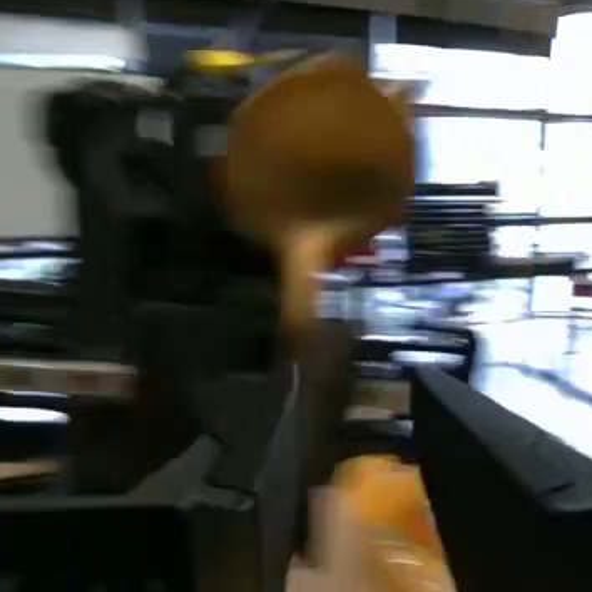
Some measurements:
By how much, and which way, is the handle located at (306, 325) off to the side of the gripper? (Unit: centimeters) 1.4 centimeters left
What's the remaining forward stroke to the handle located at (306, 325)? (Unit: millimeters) roughly 58 millimeters
